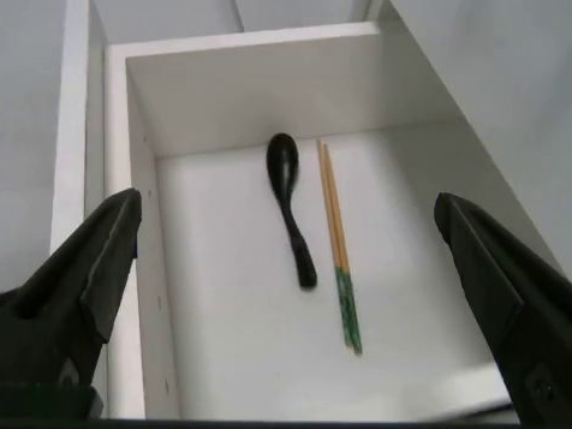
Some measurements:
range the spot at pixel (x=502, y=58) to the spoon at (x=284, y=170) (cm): 23
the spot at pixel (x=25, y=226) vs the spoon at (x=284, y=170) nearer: spoon at (x=284, y=170)
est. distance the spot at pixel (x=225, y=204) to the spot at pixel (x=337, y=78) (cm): 17
